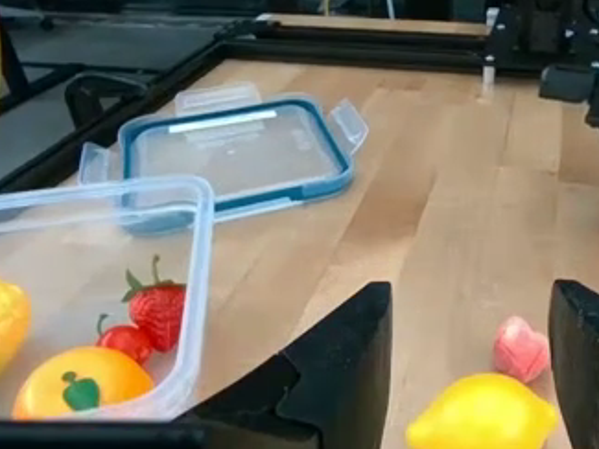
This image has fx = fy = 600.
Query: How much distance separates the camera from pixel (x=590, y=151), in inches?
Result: Approximately 18.0 in.
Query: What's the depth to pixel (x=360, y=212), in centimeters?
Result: Approximately 42.7 cm.
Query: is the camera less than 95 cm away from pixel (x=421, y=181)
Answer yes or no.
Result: Yes.
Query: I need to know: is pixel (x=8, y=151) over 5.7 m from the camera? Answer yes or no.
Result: No.
